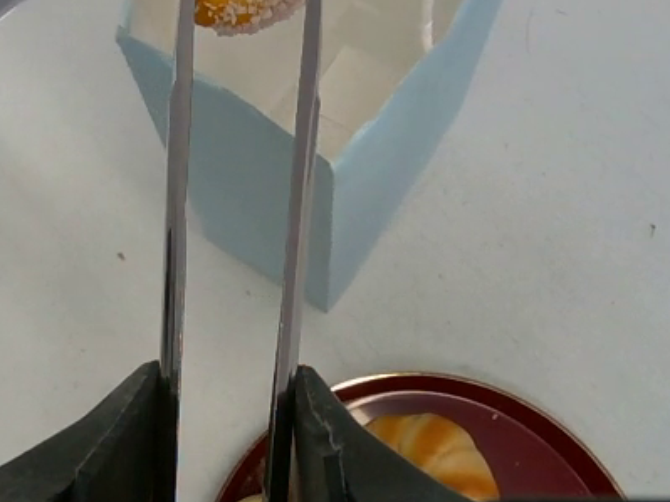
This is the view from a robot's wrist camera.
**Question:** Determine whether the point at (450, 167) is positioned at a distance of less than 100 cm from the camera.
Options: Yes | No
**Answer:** Yes

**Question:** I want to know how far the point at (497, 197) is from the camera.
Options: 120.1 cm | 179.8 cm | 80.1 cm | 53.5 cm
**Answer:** 53.5 cm

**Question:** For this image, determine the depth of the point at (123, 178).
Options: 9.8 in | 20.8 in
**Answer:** 20.8 in

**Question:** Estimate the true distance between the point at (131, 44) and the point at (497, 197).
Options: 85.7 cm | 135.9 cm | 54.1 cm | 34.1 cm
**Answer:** 34.1 cm

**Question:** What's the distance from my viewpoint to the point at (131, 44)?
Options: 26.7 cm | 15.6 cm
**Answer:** 26.7 cm

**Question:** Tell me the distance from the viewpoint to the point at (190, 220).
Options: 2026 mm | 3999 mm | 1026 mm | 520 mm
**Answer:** 520 mm

